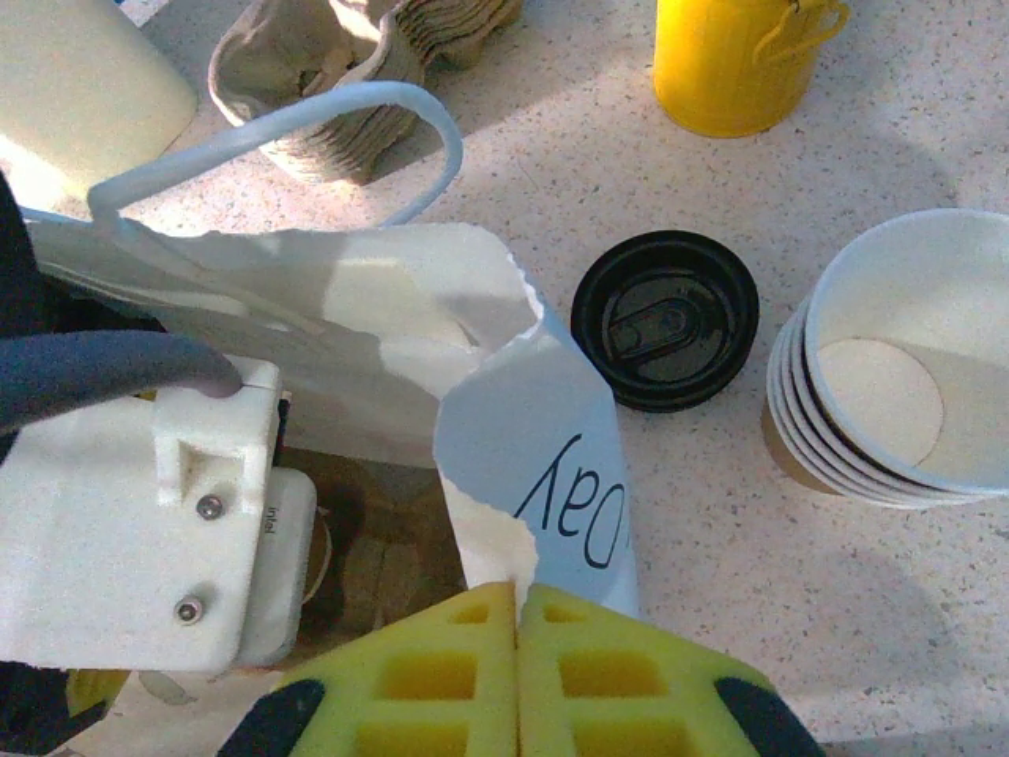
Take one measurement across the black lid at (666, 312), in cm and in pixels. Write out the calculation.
True span: about 8.9 cm
Endpoints: (620, 244), (719, 389)
Apparent span = sqrt((719 - 620)^2 + (389 - 244)^2) = 176 px
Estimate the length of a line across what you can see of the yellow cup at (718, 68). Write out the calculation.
True span: about 8.4 cm
Endpoints: (655, 68), (812, 68)
Apparent span = 812 - 655 = 157 px
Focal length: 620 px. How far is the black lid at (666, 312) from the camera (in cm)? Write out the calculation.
Distance = focal length * true span / apparent span = 620 * 8.9 / 176 = 31.4 cm
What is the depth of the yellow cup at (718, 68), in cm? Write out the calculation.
Distance = focal length * true span / apparent span = 620 * 8.4 / 157 = 33.2 cm
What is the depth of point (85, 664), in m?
0.114
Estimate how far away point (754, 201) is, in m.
0.352
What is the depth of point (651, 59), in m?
0.391
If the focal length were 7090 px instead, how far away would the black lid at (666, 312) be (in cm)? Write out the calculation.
Distance = focal length * true span / apparent span = 7090 * 8.9 / 176 = 358.5 cm
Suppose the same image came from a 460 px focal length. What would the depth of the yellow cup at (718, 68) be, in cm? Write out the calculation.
Distance = focal length * true span / apparent span = 460 * 8.4 / 157 = 24.6 cm
